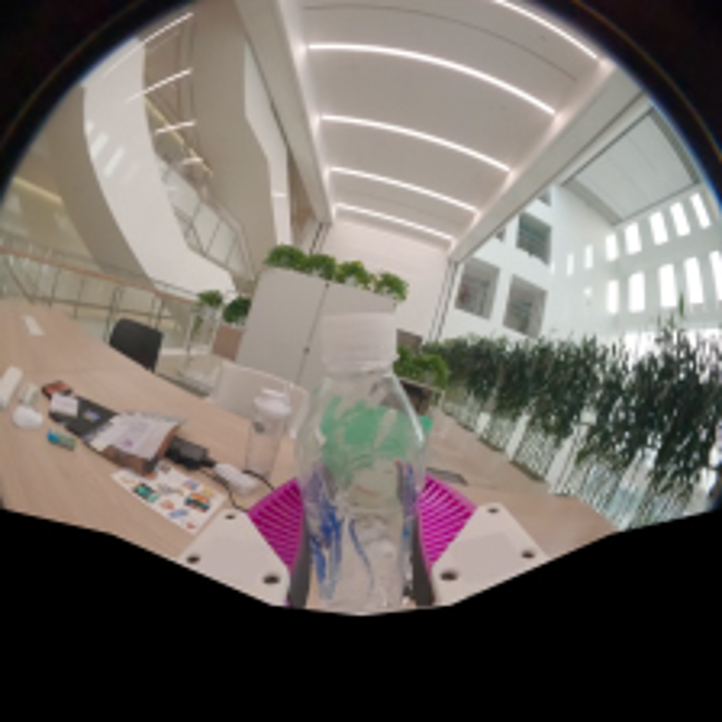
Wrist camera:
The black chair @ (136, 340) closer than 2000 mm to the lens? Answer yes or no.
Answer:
Yes
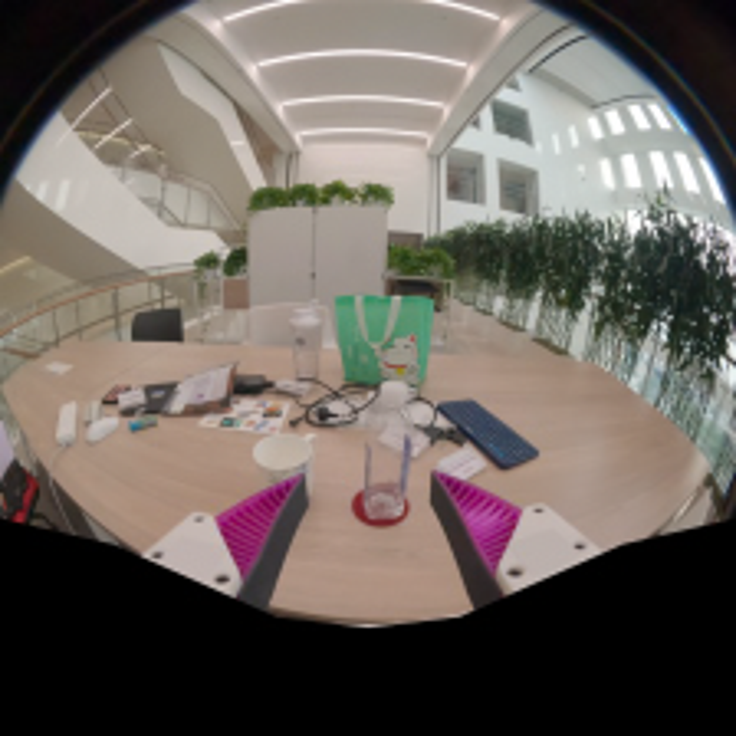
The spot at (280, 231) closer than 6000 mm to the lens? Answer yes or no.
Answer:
Yes
